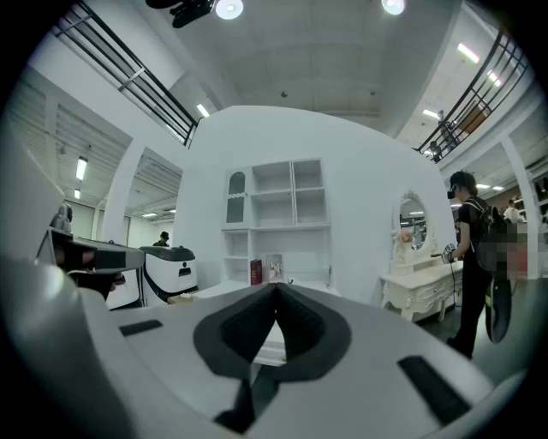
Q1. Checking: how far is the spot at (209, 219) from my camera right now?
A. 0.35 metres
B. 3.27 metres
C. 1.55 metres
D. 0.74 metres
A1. C

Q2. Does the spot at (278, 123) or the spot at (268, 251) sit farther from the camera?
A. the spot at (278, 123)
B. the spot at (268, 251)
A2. A

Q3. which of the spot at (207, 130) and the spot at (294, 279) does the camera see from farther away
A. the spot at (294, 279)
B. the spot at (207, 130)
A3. B

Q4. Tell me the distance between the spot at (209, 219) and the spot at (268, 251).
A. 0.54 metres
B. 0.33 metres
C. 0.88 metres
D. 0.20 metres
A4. C

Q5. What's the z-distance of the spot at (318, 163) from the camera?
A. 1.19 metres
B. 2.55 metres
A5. A

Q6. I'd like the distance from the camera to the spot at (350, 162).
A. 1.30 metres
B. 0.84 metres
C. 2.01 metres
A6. A

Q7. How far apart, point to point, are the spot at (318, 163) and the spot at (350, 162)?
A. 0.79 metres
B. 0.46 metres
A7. B

